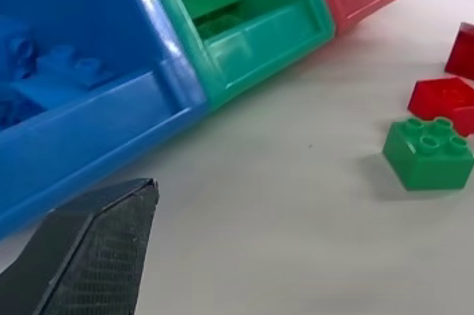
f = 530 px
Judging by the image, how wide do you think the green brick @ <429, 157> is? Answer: About 4.3 centimeters across.
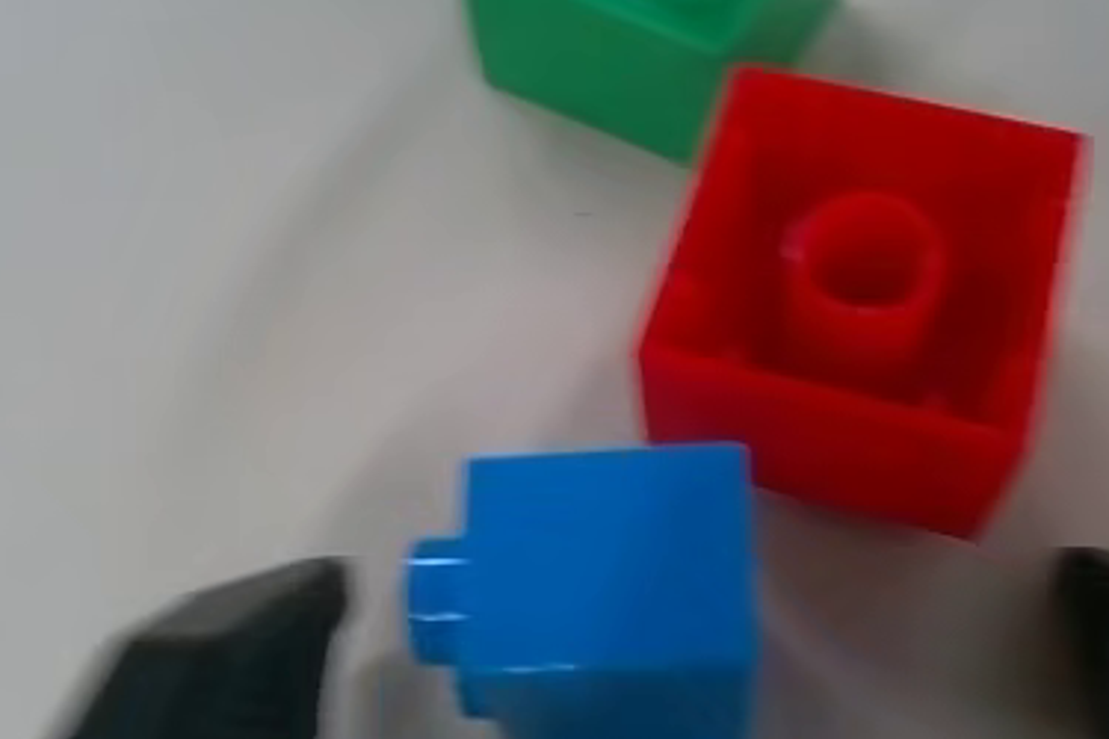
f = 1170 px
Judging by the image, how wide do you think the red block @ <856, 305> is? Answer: About 3.1 centimeters across.
